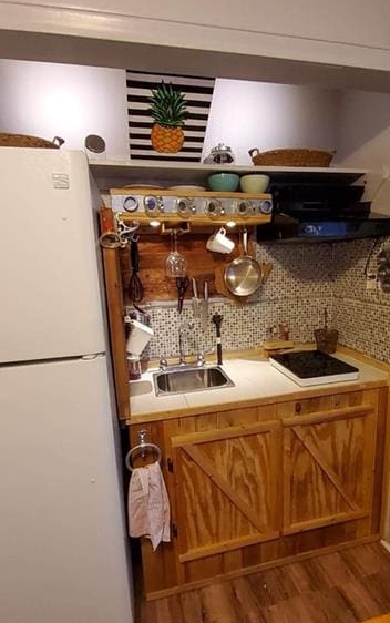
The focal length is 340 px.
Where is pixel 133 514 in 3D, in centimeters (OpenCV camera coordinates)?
(-24, 82, 139)

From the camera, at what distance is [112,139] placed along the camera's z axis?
1776 mm

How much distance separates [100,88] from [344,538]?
258 cm

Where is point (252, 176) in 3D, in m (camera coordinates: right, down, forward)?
(0.28, -0.65, 1.62)

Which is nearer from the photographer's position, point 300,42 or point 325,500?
point 300,42

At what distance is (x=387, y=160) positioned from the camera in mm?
1630

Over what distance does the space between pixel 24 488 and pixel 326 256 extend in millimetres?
1915

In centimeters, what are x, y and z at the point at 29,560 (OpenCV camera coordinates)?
(-53, 80, 113)

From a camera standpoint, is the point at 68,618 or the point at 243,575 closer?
the point at 68,618

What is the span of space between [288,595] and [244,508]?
17.1 inches

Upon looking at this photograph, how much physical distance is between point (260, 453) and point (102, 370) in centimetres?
87

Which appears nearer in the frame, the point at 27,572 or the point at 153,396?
the point at 27,572

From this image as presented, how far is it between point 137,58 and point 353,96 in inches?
54.6

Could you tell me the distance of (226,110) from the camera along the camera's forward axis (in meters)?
1.83

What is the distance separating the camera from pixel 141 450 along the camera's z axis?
1.41 meters

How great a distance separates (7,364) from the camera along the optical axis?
3.39 feet

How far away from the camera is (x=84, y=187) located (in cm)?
100

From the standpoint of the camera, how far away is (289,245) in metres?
2.05

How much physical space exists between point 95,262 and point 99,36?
0.64 metres

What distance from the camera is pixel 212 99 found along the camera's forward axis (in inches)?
69.3

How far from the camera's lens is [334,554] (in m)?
1.68

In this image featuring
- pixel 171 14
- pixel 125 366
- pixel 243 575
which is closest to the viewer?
pixel 171 14

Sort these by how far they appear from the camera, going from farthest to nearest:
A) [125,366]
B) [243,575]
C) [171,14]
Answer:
1. [243,575]
2. [125,366]
3. [171,14]
